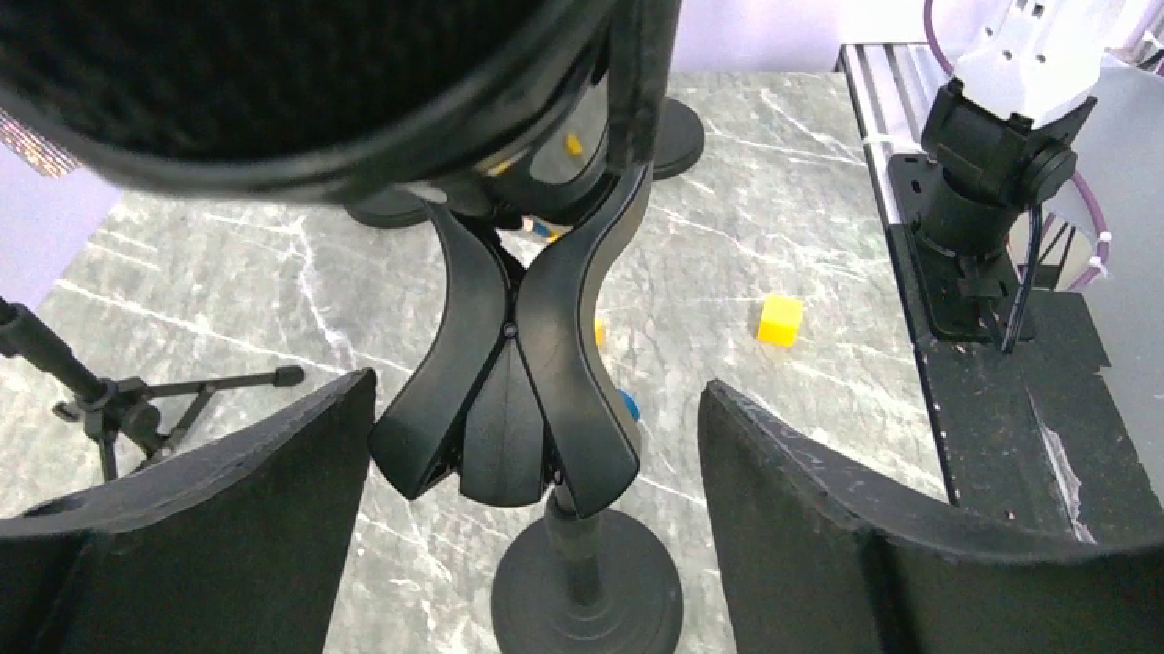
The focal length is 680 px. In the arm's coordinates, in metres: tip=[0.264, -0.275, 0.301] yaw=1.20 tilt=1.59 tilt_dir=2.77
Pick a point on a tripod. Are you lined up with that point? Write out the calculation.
Tripod: at (109, 405)
Where the gripper would land, going straight down: (535, 391)
Error right in the picture ≈ -0.287 m
Error up in the picture ≈ 0.130 m (as if seen from straight overhead; perspective puts the point's pixel below the landing spot)
Picture right, in the arm's axes = (cos(yaw), sin(yaw)) = (cos(1.20), sin(1.20)) = (0.362, 0.932)
Picture up, in the arm's axes = (-sin(yaw), cos(yaw)) = (-0.932, 0.362)
Move = error right × picture right + error up × picture up = -0.287 × (0.362, 0.932) + 0.130 × (-0.932, 0.362) = (-0.225, -0.220) m
New position = tip + move = (0.264, -0.275) + (-0.225, -0.220) = (0.039, -0.495) m
Distance to move = √((-0.225)² + (-0.220)²) = 0.315 m
Lined up (within 0.02 m)? 0.315 ≥ 0.02, so no
